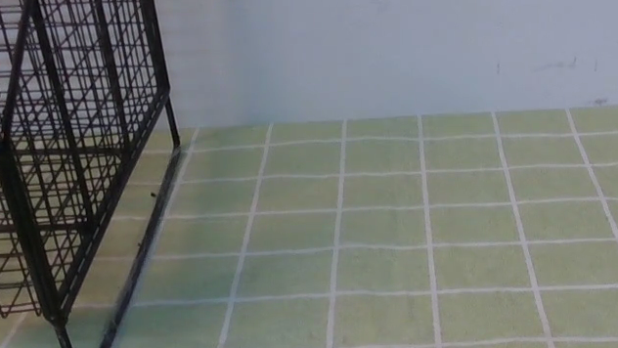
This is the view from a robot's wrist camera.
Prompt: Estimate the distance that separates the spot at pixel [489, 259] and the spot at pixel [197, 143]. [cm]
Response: 22.9

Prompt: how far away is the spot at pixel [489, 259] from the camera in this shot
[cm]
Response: 43.2

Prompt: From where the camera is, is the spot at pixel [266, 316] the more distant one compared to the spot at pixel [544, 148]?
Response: nope

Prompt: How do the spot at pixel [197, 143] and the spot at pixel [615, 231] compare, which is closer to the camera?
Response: spot at pixel [615, 231]

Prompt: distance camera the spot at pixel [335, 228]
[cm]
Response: 47.4

